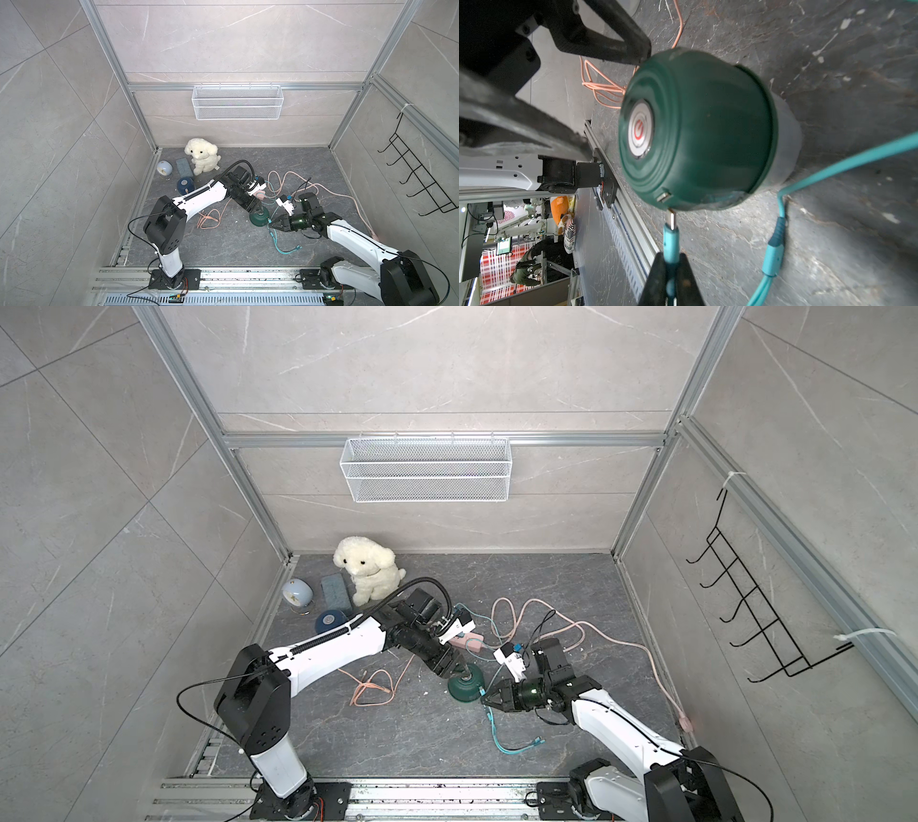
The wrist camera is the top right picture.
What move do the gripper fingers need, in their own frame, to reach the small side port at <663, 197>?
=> left: 0.5 centimetres, then up: 3.8 centimetres, then forward: 0.1 centimetres
